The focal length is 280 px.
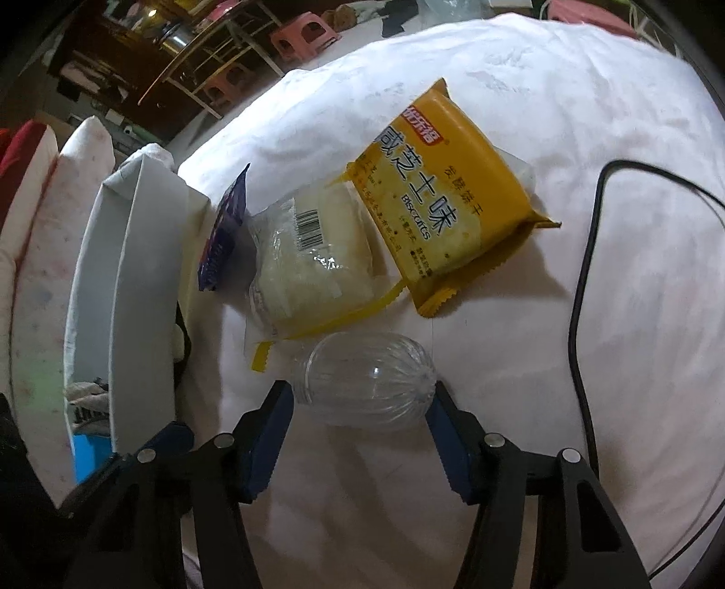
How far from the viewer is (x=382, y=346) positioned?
10.9 cm

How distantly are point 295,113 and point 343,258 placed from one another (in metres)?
0.201

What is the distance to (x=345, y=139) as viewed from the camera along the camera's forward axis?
0.562ft

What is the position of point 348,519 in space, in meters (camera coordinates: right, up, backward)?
(-0.006, -0.111, -0.123)

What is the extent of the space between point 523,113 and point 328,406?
197 millimetres

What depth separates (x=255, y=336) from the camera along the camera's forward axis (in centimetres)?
14.1

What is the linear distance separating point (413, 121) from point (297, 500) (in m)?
0.208

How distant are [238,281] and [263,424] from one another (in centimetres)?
14.3

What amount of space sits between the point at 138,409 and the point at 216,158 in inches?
11.11

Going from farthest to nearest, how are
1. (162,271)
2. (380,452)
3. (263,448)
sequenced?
1. (162,271)
2. (380,452)
3. (263,448)

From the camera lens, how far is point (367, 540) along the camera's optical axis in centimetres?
11.5

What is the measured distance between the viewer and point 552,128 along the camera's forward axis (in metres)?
0.107

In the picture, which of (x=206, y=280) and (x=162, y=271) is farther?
(x=162, y=271)

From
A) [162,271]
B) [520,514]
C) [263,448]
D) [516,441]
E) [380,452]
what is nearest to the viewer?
[520,514]

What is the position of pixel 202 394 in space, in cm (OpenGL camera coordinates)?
(-12.6, -6.4, -19.5)

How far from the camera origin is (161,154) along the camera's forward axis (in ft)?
1.067

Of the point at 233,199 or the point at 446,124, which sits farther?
the point at 233,199

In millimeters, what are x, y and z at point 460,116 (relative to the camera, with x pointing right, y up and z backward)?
(41, 80, -86)

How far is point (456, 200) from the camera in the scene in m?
0.095

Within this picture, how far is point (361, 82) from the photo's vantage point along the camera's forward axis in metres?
0.182

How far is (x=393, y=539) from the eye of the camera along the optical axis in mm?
110

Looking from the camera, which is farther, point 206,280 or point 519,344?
point 206,280

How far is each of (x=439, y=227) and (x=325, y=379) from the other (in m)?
0.075
